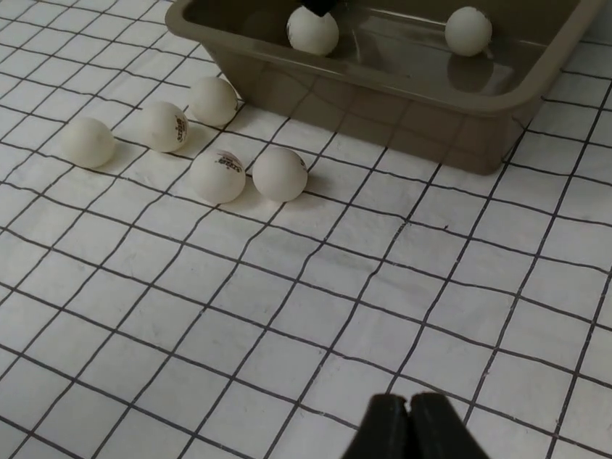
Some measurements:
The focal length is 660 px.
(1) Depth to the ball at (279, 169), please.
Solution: 48.6cm.
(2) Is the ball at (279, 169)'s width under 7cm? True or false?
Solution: True.
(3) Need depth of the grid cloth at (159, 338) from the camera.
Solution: 44.4cm.
